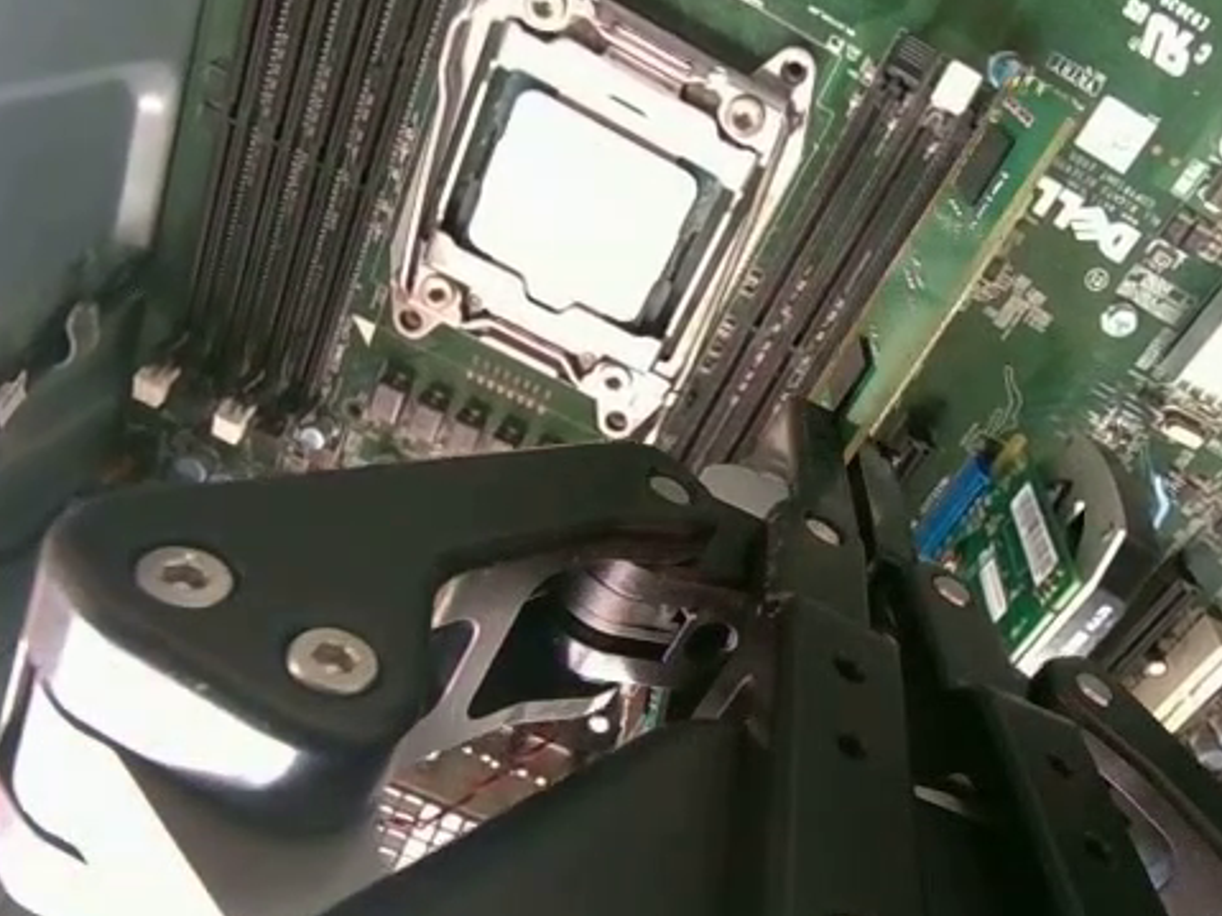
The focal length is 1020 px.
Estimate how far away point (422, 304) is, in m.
0.241
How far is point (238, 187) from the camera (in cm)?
23.5
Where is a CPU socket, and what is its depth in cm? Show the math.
Pixel: (608, 169)
Edges: (497, 350), (658, 28)
Size in pixels = sqrt((658 - 497)**2 + (350 - 28)**2) = 360 px
Physical size ~ 8.3 cm
Depth = focal length * physical size / size in pixels = 1020 * 8.3 / 360 = 23.5 cm
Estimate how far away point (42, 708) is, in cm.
7.4
